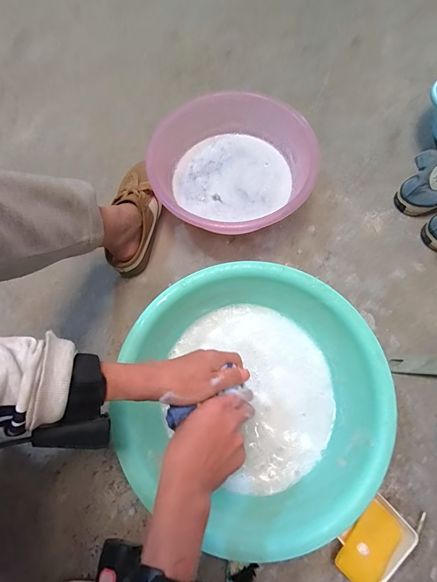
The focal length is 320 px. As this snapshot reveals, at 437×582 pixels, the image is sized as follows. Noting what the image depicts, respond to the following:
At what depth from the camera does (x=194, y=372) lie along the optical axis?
0.34 m

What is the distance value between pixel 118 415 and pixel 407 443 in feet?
1.50

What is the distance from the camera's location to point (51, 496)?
1.685 ft

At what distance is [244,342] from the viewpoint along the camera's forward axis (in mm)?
542

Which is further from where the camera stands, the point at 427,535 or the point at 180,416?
the point at 427,535

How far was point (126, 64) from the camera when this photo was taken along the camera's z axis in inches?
34.24

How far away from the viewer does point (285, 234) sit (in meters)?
0.65

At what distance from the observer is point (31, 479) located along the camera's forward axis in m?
0.52

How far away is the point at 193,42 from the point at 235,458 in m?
0.96

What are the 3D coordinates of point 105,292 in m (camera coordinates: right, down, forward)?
(-0.219, 0.003, 0.624)

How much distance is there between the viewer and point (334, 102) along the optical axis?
76.3 centimetres

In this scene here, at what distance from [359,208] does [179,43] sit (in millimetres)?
621

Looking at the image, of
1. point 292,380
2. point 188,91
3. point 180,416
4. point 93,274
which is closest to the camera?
point 180,416

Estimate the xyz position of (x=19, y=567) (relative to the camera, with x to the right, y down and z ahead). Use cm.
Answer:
(-30.1, 41.9, 48.7)

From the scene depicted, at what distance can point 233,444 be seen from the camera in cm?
32.8

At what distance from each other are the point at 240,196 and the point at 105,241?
27.6cm

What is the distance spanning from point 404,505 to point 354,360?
24.4 centimetres

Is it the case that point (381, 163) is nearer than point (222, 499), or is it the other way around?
point (222, 499)

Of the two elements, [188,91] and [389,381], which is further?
[188,91]

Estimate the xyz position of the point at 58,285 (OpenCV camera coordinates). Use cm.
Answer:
(-31.4, -1.1, 63.4)

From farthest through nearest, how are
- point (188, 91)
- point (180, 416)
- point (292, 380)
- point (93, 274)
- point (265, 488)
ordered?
point (188, 91)
point (93, 274)
point (292, 380)
point (265, 488)
point (180, 416)

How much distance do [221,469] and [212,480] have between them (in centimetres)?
1.3

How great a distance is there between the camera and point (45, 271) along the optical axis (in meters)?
0.64
